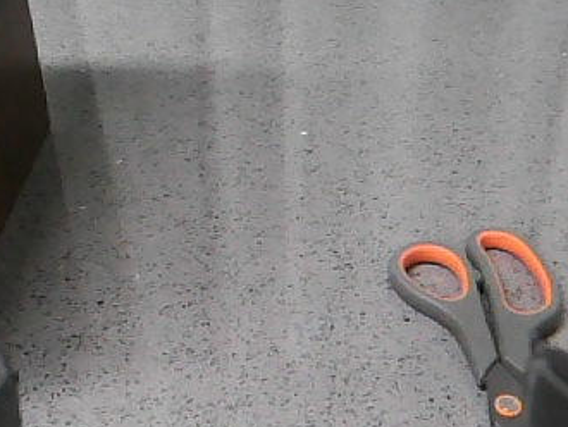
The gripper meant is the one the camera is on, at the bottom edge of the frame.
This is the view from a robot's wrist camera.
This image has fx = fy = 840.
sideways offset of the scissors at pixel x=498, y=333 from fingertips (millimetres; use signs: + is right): +102
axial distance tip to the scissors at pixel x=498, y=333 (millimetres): 227
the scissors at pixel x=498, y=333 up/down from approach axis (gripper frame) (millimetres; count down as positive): +122
